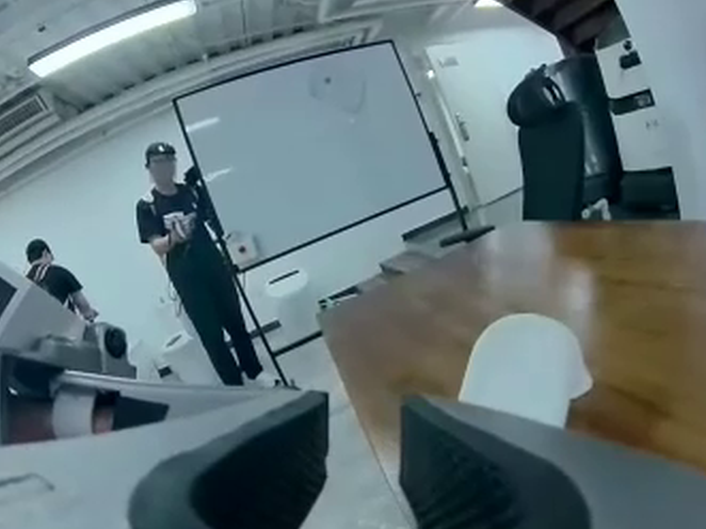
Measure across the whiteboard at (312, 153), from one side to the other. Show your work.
True span ≈ 90.4 cm
Opposite edges: (279, 64), (341, 230)
Span in the image = √((341 - 279)² + (230 - 64)²) = 177 px
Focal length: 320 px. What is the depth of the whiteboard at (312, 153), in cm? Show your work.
Depth = focal length × true span / span in the image = 320 × 90.4 / 177 = 163.4 cm
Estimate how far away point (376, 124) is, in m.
1.637
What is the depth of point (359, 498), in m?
0.977
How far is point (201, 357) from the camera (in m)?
2.369
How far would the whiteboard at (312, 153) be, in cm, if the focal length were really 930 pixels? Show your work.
Depth = focal length × true span / span in the image = 930 × 90.4 / 177 = 475.0 cm
